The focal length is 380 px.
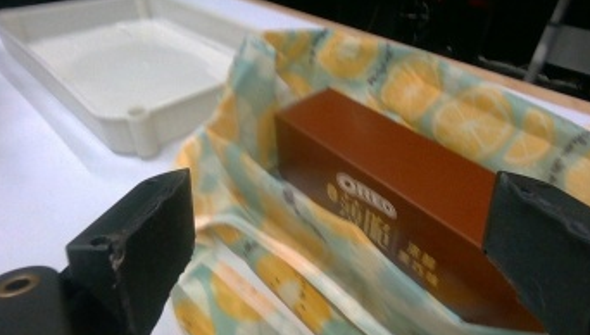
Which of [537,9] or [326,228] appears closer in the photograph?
[326,228]

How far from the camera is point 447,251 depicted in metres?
0.172

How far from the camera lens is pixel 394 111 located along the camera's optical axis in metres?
0.277

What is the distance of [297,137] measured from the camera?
0.749 feet

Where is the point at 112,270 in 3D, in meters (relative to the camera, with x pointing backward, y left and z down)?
(-0.061, 0.030, 0.017)

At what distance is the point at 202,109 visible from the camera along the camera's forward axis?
30.7 centimetres

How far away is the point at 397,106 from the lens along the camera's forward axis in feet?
0.899

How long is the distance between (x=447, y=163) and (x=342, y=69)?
13.2cm

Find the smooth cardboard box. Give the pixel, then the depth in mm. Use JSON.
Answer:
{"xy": [402, 194], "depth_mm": 180}

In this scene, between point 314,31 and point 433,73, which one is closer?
point 433,73

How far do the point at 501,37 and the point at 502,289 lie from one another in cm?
202.4

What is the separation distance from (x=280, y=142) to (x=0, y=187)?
0.195 metres

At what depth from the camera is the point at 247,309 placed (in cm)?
17.5

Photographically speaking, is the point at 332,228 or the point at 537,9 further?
the point at 537,9

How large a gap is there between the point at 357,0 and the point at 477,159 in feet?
5.710

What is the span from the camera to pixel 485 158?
0.215 metres

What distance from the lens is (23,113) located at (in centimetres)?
33.6

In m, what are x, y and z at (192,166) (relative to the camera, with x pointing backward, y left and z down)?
(-0.246, 0.067, 0.000)
